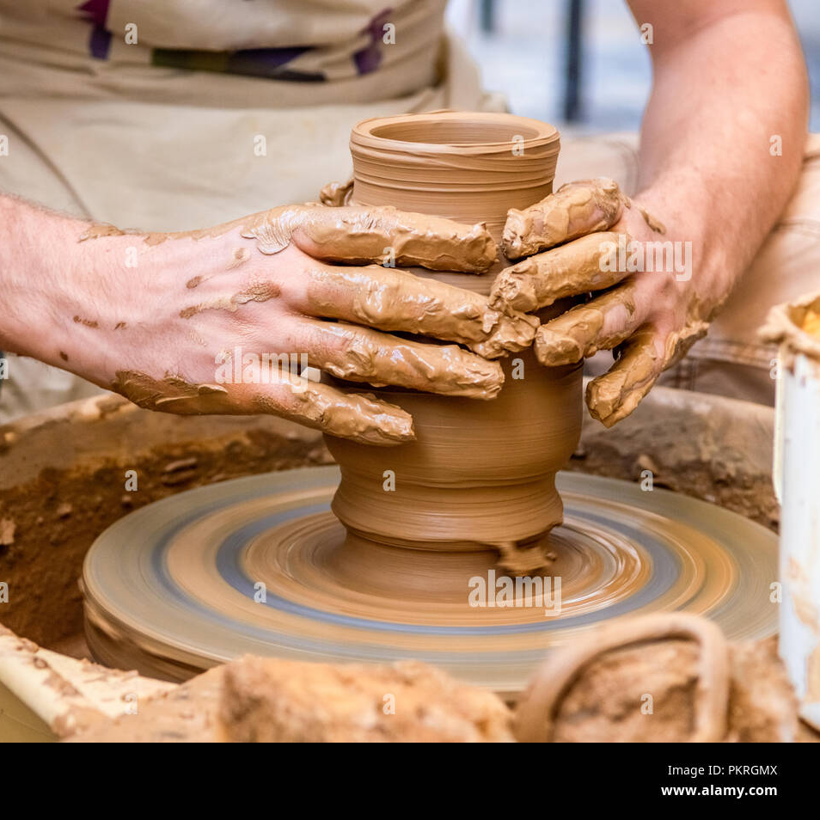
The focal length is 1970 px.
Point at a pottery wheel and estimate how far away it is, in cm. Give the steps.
Location: (401, 596)
Edge pixels: (88, 590), (775, 567)
Span in the image = sqrt((775 - 88)**2 + (590 - 567)**2) = 687 px
Real span ~ 30.5 cm
Distance = focal length * real span / span in the image = 1970 * 30.5 / 687 = 87.5 cm
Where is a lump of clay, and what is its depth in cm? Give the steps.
Location: (353, 703)
Edge pixels: (223, 696), (507, 712)
Span in the image = sqrt((507 - 223)**2 + (712 - 696)**2) = 284 px
Real span ~ 9.5 cm
Distance = focal length * real span / span in the image = 1970 * 9.5 / 284 = 65.9 cm
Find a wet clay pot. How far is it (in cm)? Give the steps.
Location: (463, 437)
Edge pixels: (461, 112), (463, 547)
Span in the image = sqrt((463 - 461)**2 + (547 - 112)**2) = 435 px
Real span ~ 18.5 cm
Distance = focal length * real span / span in the image = 1970 * 18.5 / 435 = 83.8 cm
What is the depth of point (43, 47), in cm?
109.6
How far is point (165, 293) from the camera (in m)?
0.848
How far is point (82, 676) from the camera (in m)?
0.710
